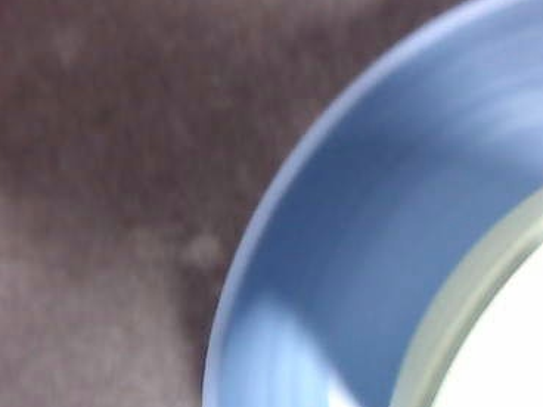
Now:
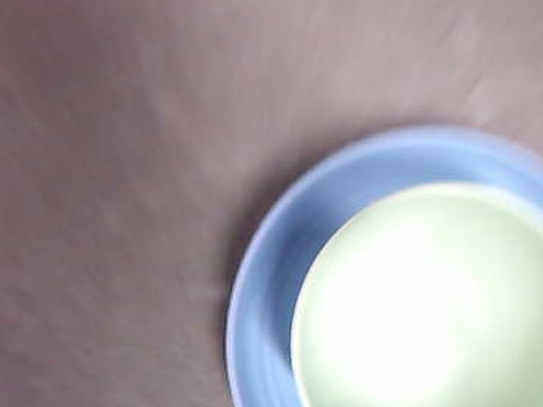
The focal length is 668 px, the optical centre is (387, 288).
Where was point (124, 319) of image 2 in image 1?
[5, 289]
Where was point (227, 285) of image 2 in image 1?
[222, 239]
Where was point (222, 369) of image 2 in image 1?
[194, 395]
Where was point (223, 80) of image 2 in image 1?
out of view
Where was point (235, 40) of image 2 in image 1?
out of view
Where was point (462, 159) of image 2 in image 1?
out of view
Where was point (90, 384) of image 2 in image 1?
out of view
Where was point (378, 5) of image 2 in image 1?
out of view
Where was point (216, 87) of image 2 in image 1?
out of view
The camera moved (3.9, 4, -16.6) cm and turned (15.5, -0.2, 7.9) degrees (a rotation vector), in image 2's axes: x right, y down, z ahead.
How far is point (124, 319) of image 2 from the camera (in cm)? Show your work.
In image 1: (5, 289)
Lens distortion: small
With the camera's turn undone = (5, 289) rotated by (-15.5, 0.2, -7.9) degrees = (6, 530)
Parallax in y = 530 - 319 = 211 px
Pixels from centre = 530 - 288 = 242 px
Depth = (focal length * move down - pixels from centre * move ahead) / parallax = (668 * 4 - 242 * (-16.6)) / 211 = (2672 - (-4017.2)) / 211 = 6689.2 / 211 = 31.7 cm
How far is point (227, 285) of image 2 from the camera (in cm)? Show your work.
In image 1: (222, 239)
Lens distortion: small
With the camera's turn undone = (222, 239) rotated by (-15.5, 0.2, -7.9) degrees = (228, 445)
Parallax in y = 445 - 285 = 160 px
Pixels from centre = 445 - 288 = 157 px
Depth = (focal length * move down - pixels from centre * move ahead) / parallax = (668 * 4 - 157 * (-16.6)) / 160 = (2672 - (-2606.2)) / 160 = 5278.2 / 160 = 33.0 cm
